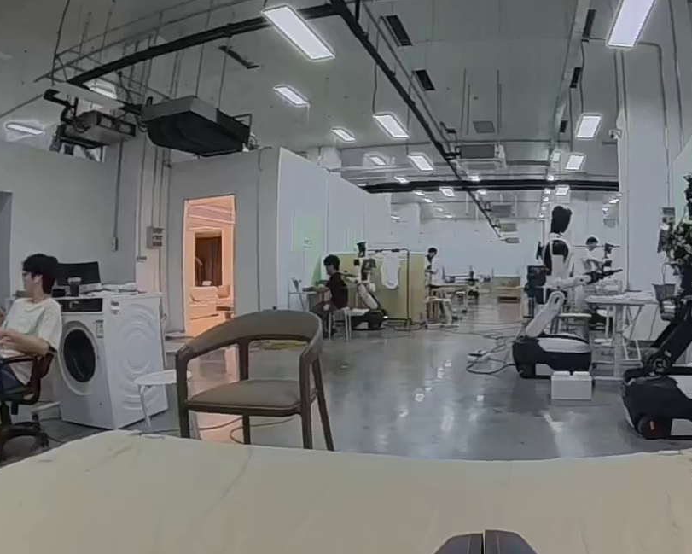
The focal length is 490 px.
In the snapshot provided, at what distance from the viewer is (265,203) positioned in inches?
311.43

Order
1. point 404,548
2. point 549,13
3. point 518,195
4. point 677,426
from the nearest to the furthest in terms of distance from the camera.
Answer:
point 404,548 < point 677,426 < point 549,13 < point 518,195

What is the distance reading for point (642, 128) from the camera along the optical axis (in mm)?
5311

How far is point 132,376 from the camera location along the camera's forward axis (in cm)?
308.6

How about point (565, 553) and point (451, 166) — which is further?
point (451, 166)

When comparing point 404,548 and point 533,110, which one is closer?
point 404,548

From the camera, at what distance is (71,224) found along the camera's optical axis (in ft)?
24.846

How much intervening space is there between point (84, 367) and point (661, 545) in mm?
3310

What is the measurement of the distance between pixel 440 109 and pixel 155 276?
5.950 m

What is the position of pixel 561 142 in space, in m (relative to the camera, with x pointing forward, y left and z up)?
(7.556, -3.559, 2.405)

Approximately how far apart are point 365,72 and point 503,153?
9.373 ft

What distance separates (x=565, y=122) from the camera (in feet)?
24.783

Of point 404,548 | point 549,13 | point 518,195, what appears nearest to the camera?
point 404,548

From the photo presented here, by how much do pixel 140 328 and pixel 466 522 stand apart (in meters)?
2.922

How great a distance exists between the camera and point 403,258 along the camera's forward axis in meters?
7.874

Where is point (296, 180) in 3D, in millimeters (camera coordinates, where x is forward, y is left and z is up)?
(8210, 875, 1612)

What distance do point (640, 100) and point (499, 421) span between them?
16.260 ft

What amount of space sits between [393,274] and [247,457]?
23.019ft

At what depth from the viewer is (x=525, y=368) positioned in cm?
398.6

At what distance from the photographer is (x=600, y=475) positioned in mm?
866

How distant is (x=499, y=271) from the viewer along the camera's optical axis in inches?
299.27

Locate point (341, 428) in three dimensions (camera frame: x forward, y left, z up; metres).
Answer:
(3.165, 0.056, -1.002)

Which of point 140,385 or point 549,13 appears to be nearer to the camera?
point 140,385
